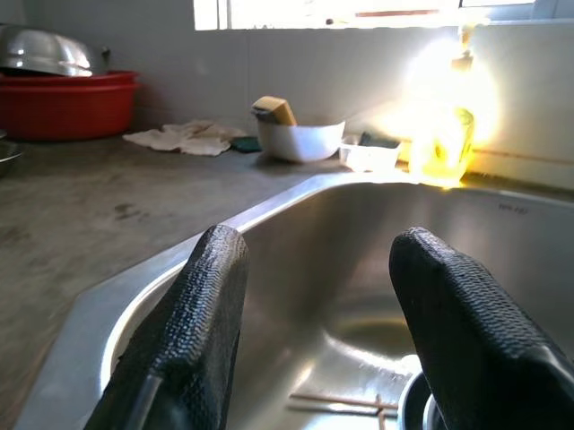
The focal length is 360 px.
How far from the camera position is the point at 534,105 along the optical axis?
0.438m

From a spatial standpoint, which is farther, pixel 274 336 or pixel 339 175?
pixel 339 175

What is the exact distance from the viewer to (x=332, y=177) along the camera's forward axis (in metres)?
0.460

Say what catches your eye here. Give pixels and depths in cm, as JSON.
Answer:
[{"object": "yellow soap bottle", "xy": [444, 134], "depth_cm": 43.4}]

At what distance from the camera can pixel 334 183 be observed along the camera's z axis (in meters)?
0.442

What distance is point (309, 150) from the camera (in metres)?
0.503

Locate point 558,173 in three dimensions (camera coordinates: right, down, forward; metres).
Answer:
(0.328, -0.045, 0.444)

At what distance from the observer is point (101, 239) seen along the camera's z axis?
0.940ft

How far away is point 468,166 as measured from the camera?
1.617 ft

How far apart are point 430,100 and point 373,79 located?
0.302 ft

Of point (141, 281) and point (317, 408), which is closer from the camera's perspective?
point (141, 281)

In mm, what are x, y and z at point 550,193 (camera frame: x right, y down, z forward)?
(305, -19, 426)

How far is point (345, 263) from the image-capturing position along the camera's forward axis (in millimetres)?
468

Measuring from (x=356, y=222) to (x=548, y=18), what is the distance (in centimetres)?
34.0

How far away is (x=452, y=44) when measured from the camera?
0.456 meters

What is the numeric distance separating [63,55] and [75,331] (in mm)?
578

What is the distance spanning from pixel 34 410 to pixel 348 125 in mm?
507

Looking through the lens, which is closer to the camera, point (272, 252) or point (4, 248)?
point (4, 248)
